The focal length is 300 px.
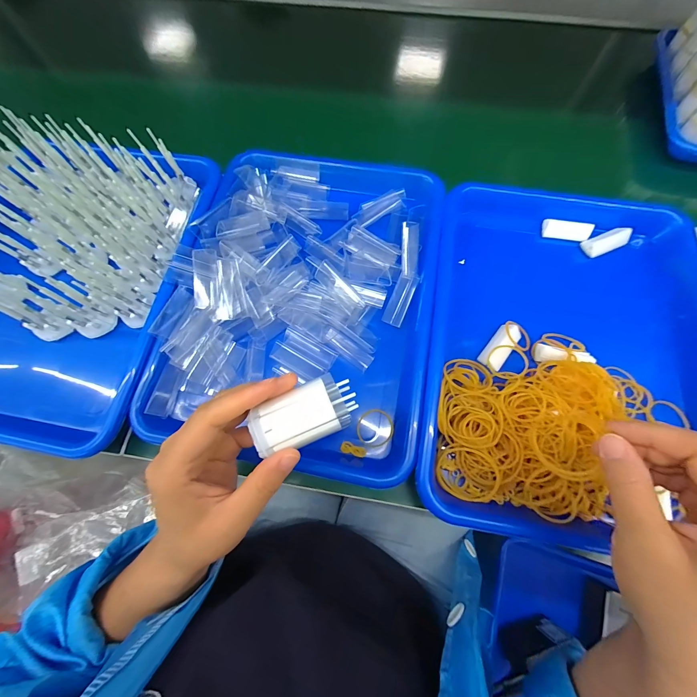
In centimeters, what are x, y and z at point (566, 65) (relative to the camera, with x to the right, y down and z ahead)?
(78.3, -101.7, 108.4)

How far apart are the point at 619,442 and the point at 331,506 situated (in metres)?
0.35

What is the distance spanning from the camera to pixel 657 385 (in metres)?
0.28

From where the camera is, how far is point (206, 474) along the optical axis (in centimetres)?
19.7

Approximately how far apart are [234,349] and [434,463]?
0.677ft

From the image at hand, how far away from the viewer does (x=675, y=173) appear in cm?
39.2

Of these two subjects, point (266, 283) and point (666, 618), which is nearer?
point (666, 618)

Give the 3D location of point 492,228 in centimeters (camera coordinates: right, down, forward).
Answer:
(16.1, -13.4, 33.6)

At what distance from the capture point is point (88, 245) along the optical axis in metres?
0.32

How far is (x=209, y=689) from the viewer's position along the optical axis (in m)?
0.17

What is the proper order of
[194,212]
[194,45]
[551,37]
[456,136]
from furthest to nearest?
1. [194,45]
2. [456,136]
3. [551,37]
4. [194,212]

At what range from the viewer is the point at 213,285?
0.944 feet

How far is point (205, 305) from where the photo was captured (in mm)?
279

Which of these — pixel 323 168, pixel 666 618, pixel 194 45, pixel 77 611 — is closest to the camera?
pixel 666 618

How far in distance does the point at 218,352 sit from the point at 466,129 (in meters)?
1.65

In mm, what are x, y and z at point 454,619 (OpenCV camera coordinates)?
(85, 219, 244)

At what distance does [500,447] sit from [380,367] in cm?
12.1

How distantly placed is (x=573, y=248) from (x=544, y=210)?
5.3 centimetres

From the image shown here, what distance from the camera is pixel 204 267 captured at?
11.24 inches

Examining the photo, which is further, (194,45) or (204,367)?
(194,45)

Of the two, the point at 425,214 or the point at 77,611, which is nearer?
the point at 77,611

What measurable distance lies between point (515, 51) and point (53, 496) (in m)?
2.03

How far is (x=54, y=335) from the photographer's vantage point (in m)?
0.28
